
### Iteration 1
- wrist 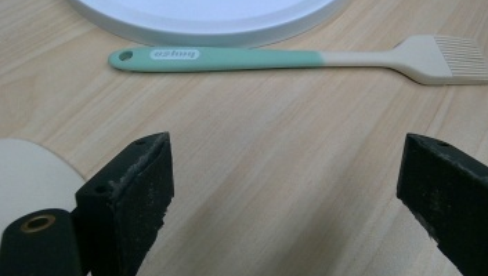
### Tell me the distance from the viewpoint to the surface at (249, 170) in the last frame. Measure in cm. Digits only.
13.3


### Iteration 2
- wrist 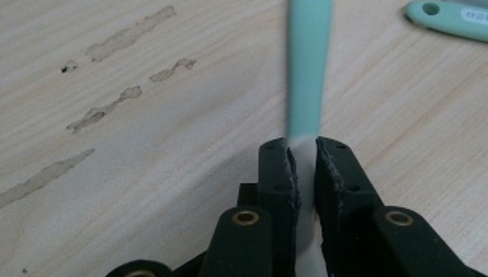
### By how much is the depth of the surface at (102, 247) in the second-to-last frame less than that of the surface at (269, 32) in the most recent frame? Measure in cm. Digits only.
6.8

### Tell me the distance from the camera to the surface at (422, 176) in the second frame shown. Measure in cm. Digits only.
11.4

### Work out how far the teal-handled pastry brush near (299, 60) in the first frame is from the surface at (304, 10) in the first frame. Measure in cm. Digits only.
3.4

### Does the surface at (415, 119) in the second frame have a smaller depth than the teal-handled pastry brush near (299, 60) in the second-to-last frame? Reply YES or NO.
YES

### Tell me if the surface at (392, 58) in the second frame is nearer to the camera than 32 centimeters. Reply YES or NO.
YES

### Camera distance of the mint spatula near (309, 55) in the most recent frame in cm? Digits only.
13.1

